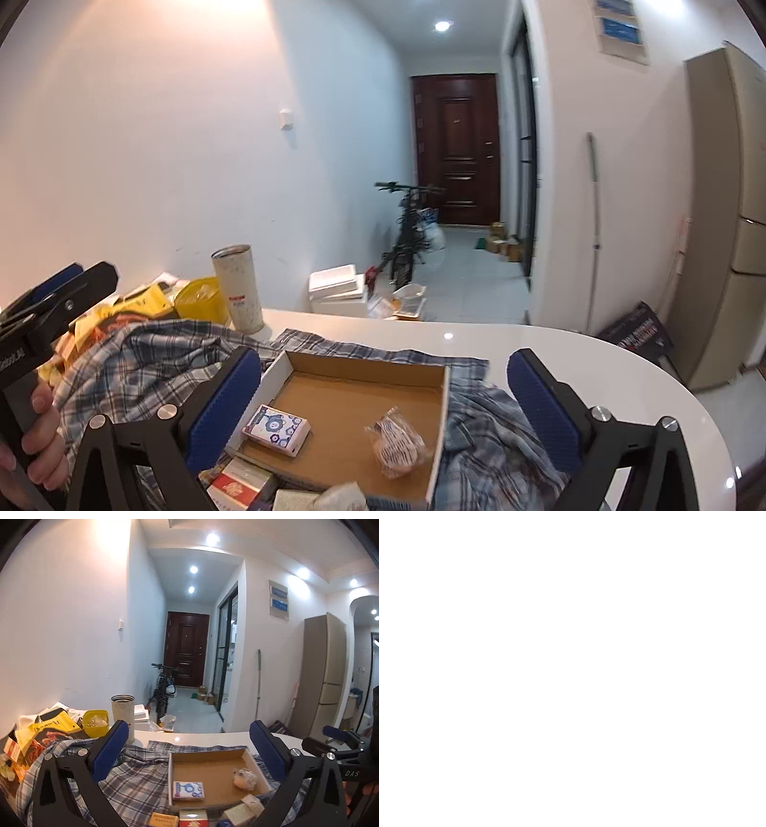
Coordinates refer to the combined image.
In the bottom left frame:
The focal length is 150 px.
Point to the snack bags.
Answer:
(45, 737)

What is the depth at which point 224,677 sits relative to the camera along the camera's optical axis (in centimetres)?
261.8

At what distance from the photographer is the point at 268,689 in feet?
5.152

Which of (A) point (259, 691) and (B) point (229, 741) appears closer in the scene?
(B) point (229, 741)

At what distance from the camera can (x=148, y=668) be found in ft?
8.199

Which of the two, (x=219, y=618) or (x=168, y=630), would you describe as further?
(x=168, y=630)

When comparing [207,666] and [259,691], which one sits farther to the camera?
[207,666]

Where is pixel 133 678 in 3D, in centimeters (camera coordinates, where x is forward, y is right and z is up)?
(177.0, -71.4, 0.9)

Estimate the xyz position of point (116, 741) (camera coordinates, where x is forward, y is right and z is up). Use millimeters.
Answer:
(83, -49, -42)

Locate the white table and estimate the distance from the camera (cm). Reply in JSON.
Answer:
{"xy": [213, 735], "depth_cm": 57.9}

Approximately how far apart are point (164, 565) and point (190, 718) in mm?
2556

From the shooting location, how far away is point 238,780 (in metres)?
0.282

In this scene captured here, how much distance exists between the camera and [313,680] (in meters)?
1.298

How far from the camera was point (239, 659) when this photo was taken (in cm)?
158.4

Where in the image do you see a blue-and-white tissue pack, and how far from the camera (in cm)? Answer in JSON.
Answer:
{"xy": [187, 790], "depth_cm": 26.5}

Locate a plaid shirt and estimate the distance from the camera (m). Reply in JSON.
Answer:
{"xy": [132, 777], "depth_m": 0.300}

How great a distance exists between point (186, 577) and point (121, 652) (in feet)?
6.471

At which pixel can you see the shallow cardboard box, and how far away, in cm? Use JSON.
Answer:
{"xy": [208, 755], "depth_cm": 39.2}

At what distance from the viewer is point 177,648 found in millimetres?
4092

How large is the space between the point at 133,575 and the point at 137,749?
157.0cm

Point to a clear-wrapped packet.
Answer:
(244, 778)

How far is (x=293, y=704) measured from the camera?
159.3 centimetres

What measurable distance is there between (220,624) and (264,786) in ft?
10.419
